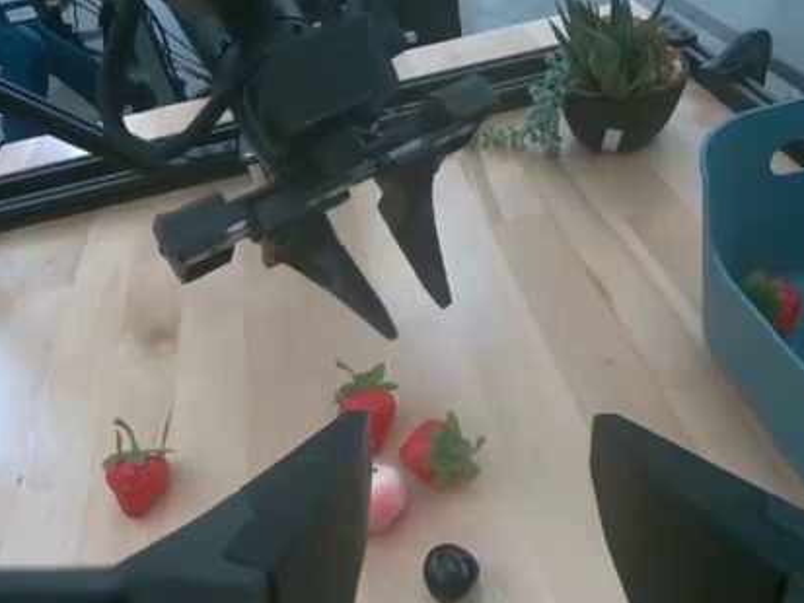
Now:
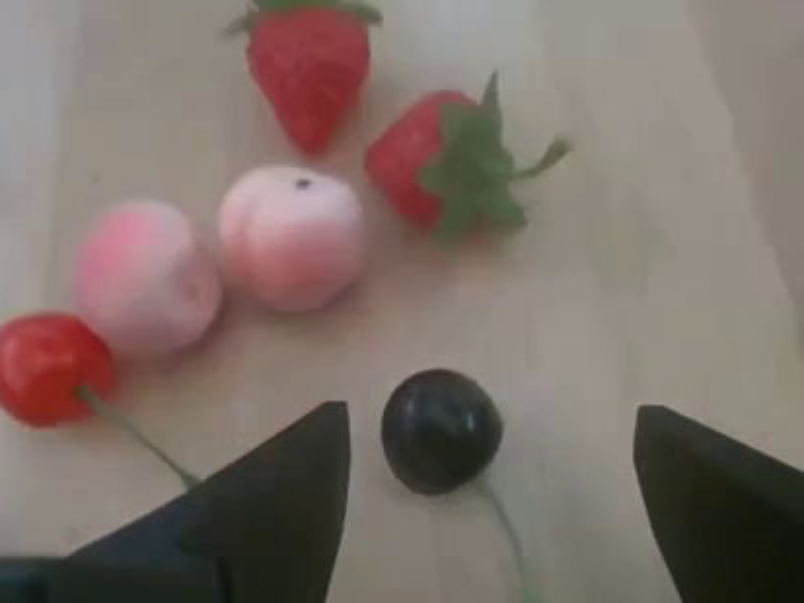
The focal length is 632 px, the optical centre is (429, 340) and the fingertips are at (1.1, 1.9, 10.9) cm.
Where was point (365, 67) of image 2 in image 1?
[393, 411]
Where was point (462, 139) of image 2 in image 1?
[440, 441]
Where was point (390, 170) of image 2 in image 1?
[411, 458]
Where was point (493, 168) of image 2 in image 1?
[458, 450]
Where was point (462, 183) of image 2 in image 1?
[443, 461]
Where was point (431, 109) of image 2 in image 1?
[424, 429]
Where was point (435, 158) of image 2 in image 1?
[428, 452]
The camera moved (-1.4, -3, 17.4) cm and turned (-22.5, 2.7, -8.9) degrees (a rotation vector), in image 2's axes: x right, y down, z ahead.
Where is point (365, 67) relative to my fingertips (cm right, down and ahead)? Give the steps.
Same point in image 1: (393, 411)
Lens distortion: small
Without the rotation = (393, 411) rotated by (22.5, -2.7, 8.9) degrees = (370, 149)
Shift in y = 149 − 67 = 82 px
Pixels from centre = 149 − 340 = -191 px
Depth = (focal length × move down − pixels from centre × move ahead) / shift = (632 × (-3) − (-191) × 17.4) / 82 = (-1896 − (-3323.4)) / 82 = 1427.4 / 82 = 17.4 cm
Right of the camera = (x − centre x) × depth / focal length = (365 − 429) × 17.4 / 632 = -1.8 cm
Down from the camera = (y − centre y) × depth / focal length = (67 − 340) × 17.4 / 632 = -7.5 cm
Offset = (right, down, depth) − fingertips = (-1.8, -7.5, 17.4) − (1.1, 1.9, 10.9) = (-2.9, -9.4, 6.5) cm
Is that point where the fingertips would close? no
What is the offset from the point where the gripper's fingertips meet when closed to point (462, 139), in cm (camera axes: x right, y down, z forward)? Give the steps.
Same point in image 1: (440, 441)
Lens distortion: too large to triangulate
Estimated depth ≈ 14.2 cm
Right of the camera = (x − centre x) × depth / focal length = (462 − 429) × 14.2 / 632 = 0.7 cm
Down from the camera = (y − centre y) × depth / focal length = (139 − 340) × 14.2 / 632 = -4.5 cm
Offset = (right, down, depth) − fingertips = (0.7, -4.5, 14.2) − (1.1, 1.9, 10.9) = (-0.4, -6.4, 3.3) cm
Is that point where the fingertips would close? no
